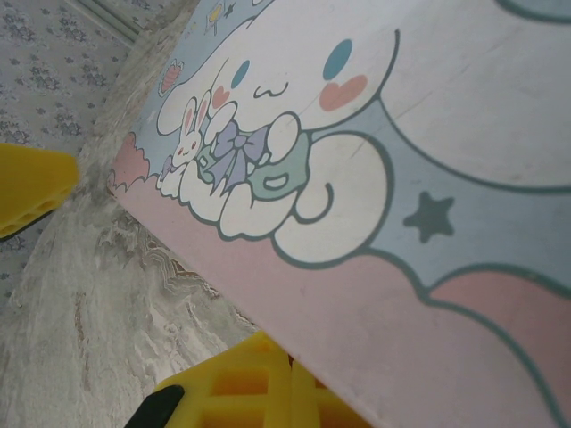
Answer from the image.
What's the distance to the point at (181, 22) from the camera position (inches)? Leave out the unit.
18.8
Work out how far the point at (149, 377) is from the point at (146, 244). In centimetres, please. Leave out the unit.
10.5
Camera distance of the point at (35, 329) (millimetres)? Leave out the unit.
385
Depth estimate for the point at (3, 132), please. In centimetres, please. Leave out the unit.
58.3
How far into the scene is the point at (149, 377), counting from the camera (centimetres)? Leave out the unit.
19.7
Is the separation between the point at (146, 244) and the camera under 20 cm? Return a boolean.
false
